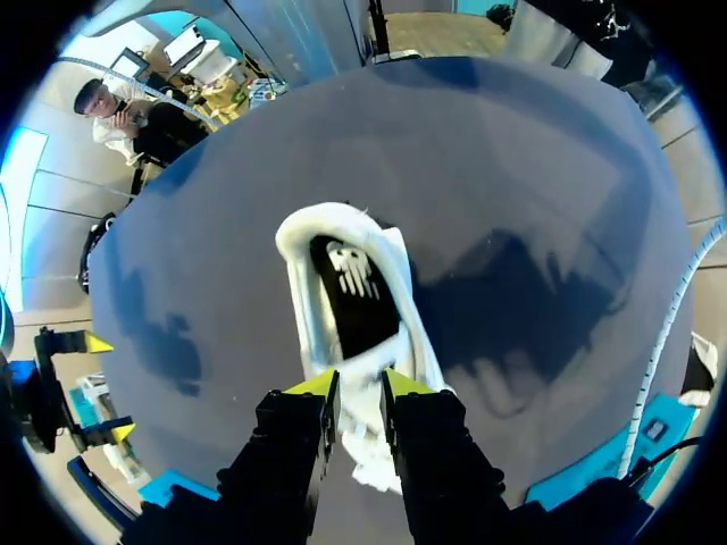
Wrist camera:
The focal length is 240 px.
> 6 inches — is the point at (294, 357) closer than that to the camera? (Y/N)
N
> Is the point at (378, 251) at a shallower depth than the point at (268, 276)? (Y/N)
Y
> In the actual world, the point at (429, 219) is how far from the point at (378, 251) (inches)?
I'd say 4.3 inches.
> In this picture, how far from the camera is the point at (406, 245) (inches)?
The depth is 9.0 inches.
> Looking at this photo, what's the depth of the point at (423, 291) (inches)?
Estimated at 8.8 inches.
